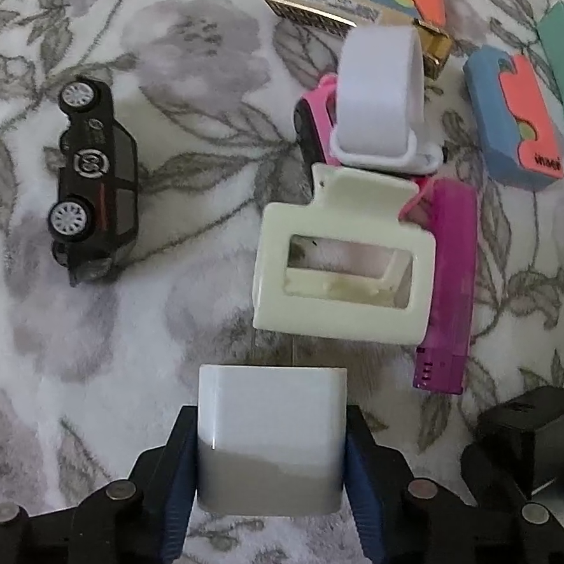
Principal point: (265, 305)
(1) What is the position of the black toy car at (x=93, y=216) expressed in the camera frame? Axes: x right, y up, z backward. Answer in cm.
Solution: (-4.9, 2.9, -10.1)
